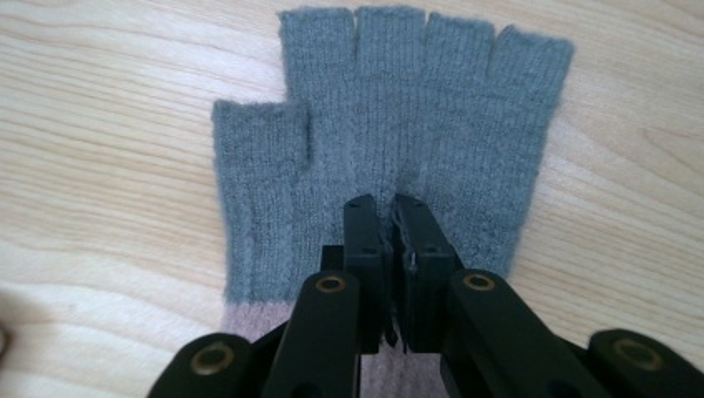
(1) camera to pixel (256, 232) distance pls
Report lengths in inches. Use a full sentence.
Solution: The camera sees pixel (256, 232) at a depth of 4.3 in.
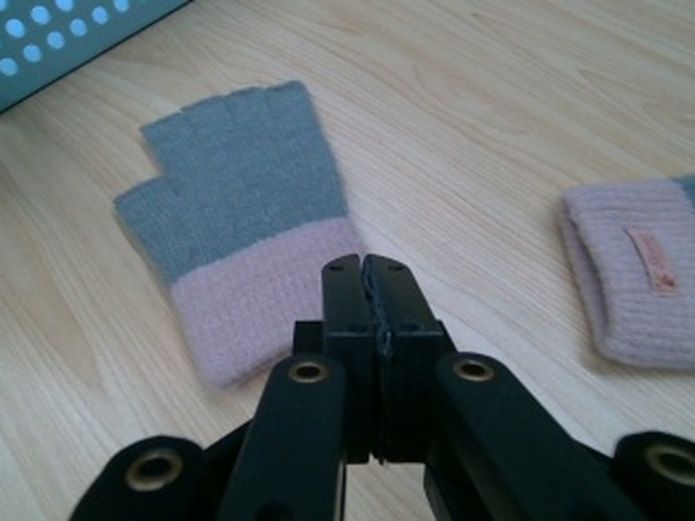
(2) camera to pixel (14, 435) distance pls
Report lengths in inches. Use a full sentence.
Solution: The camera sees pixel (14, 435) at a depth of 6.9 in.
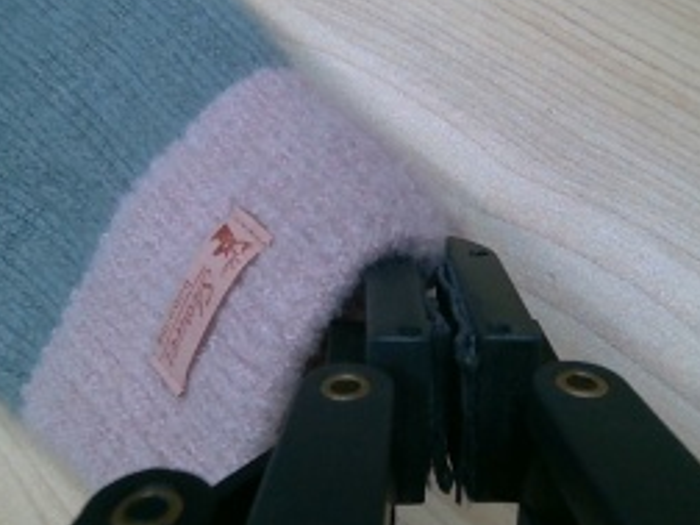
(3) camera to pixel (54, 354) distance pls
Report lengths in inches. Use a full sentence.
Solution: The camera sees pixel (54, 354) at a depth of 4.6 in.
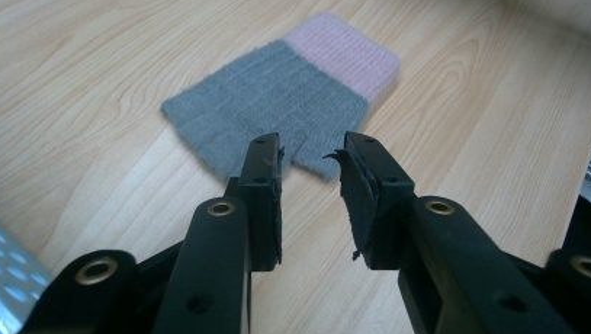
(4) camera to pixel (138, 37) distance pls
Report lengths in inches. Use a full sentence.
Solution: The camera sees pixel (138, 37) at a depth of 9.1 in.
